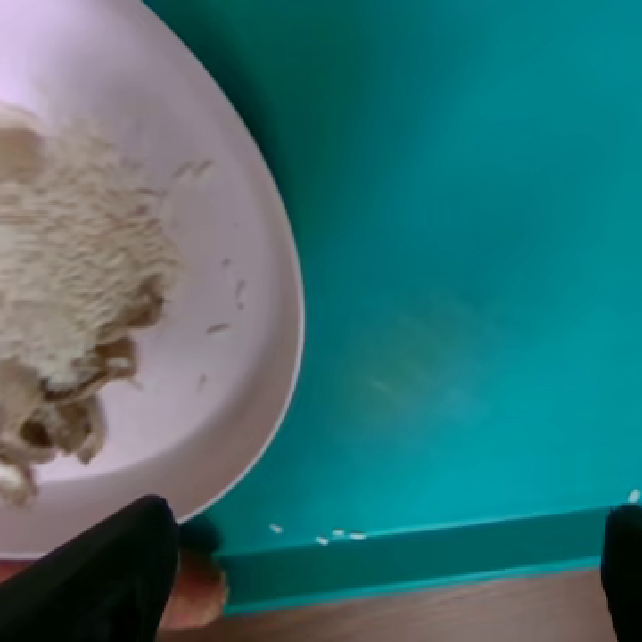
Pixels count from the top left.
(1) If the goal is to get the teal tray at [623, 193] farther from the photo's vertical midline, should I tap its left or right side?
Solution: left
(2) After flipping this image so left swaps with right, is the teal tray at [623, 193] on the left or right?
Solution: left
